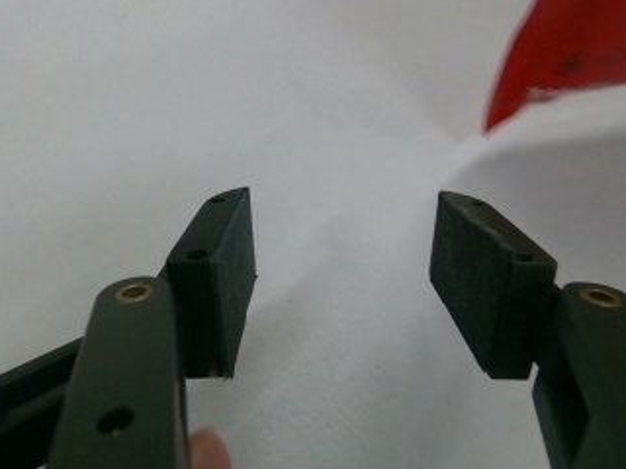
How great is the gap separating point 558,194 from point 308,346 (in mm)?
130

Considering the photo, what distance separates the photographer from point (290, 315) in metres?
0.14

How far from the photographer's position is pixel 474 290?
8.9 cm

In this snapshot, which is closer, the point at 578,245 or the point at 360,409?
the point at 360,409

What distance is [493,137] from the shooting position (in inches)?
7.74

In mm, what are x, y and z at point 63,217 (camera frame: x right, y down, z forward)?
(-84, -6, 143)

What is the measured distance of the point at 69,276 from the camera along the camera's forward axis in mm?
132

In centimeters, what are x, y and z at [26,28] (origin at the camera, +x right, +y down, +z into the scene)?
(-13.2, -9.5, 19.4)

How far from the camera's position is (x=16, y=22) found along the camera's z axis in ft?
0.64

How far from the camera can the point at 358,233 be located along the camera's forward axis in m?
0.16

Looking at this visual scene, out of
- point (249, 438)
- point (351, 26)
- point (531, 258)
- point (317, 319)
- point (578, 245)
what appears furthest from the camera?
point (351, 26)

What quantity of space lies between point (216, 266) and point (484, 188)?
0.14m

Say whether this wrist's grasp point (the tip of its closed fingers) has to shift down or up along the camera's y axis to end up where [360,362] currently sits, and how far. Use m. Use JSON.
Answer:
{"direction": "down", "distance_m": 0.044}

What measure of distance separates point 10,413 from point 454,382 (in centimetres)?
11.3

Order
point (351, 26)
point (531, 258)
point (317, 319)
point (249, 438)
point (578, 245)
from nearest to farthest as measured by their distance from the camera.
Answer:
1. point (531, 258)
2. point (249, 438)
3. point (317, 319)
4. point (578, 245)
5. point (351, 26)

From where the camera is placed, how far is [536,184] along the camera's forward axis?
183mm

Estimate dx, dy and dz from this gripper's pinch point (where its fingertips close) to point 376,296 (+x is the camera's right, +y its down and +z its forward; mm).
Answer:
(16, 25, 35)

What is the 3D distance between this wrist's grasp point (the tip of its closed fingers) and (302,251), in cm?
4.3

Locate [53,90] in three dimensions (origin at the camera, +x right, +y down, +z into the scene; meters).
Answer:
(-0.107, -0.059, 0.175)

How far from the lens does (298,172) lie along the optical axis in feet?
0.55

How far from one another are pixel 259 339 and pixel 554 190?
0.466ft

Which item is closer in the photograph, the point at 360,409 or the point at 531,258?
the point at 531,258

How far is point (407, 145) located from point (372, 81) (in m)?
0.04

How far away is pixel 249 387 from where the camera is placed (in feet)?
0.40

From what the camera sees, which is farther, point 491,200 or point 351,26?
point 351,26

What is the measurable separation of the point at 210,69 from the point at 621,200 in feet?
0.63

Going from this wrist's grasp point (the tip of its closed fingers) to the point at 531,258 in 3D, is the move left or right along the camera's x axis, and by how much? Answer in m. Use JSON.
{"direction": "right", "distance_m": 0.034}
